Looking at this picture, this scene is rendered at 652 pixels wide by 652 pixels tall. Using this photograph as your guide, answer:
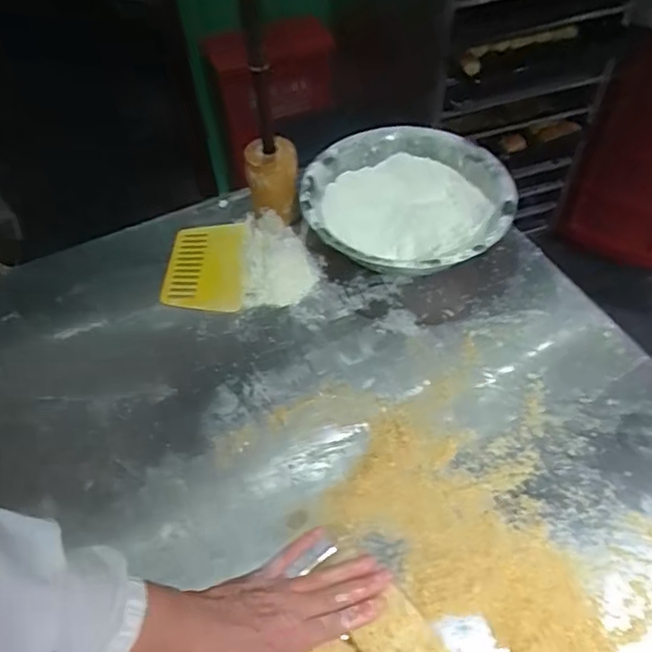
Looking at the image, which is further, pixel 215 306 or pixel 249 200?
pixel 249 200

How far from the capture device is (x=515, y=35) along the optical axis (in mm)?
1365

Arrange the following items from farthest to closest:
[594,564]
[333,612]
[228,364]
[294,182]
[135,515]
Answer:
[294,182]
[228,364]
[135,515]
[594,564]
[333,612]

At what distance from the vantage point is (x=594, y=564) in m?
0.569

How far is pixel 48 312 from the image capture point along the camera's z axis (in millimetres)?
830

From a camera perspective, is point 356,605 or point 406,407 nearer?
point 356,605

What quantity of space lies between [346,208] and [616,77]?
101.0 cm

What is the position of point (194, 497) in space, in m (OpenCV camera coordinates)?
(-0.142, 0.185, 0.636)

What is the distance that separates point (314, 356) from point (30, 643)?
0.441 m

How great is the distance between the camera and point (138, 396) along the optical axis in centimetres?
72.4

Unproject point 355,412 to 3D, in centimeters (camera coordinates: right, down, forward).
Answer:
(3.4, 10.1, 69.0)

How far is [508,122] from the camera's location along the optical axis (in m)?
1.491

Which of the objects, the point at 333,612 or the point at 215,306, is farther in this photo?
the point at 215,306

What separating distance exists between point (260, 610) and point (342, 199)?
60.7cm

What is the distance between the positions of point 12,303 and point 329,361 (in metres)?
0.463

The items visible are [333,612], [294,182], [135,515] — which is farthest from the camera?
[294,182]

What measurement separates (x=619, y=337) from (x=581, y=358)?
0.068 meters

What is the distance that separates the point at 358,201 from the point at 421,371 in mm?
325

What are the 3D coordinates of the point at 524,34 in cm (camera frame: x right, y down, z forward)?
(46.1, -67.6, 136.8)

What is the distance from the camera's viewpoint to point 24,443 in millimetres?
692

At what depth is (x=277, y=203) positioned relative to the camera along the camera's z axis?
0.878 metres

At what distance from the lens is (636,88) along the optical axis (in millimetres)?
1496

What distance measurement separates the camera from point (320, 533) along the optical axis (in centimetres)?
56.2
